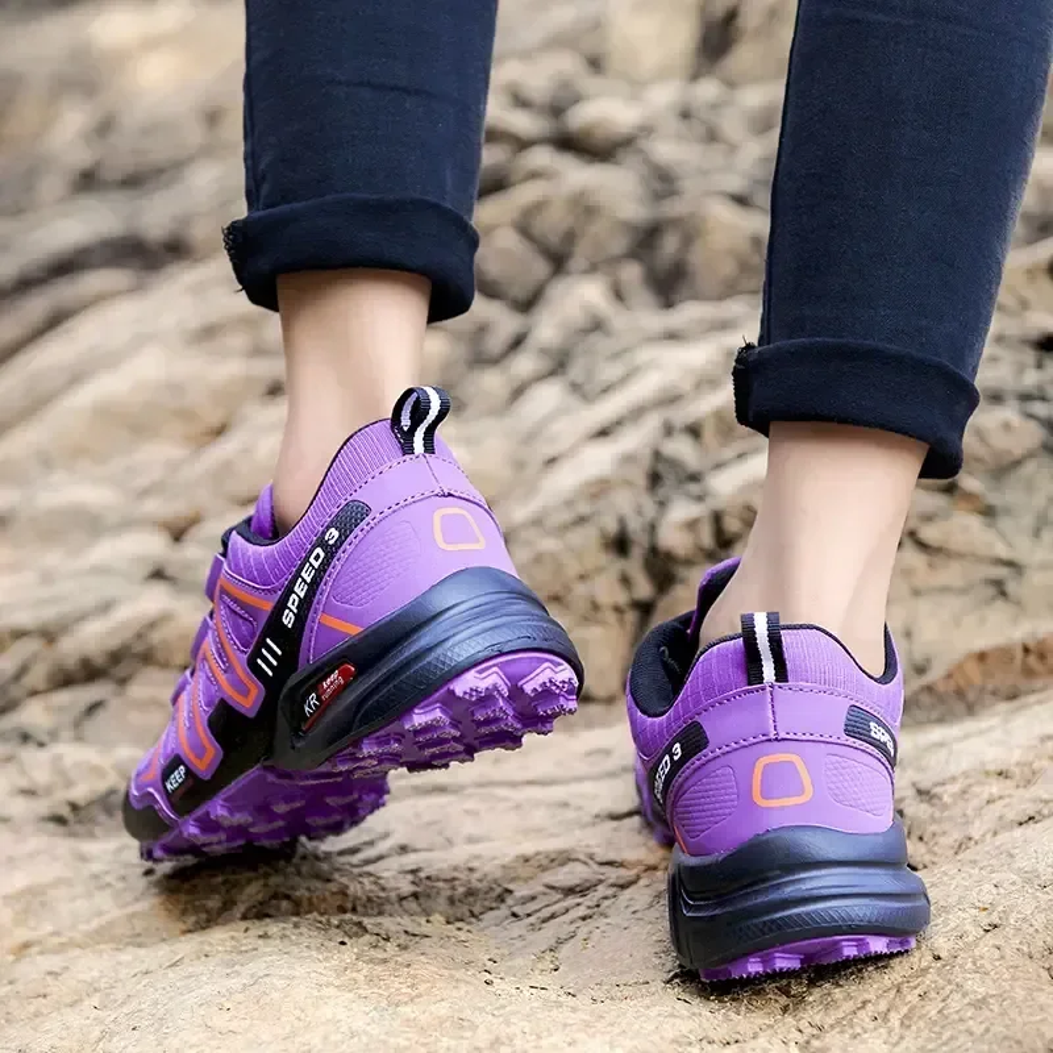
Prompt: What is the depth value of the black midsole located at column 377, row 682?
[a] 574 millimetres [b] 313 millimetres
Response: a

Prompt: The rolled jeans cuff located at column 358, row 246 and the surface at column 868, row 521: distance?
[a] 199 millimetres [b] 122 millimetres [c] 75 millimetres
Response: a

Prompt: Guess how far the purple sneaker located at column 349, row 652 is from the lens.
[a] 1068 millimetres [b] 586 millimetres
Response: b

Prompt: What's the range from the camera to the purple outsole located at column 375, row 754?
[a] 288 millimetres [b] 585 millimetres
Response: b

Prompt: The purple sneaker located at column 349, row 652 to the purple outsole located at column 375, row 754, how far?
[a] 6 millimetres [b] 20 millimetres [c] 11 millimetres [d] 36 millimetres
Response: d

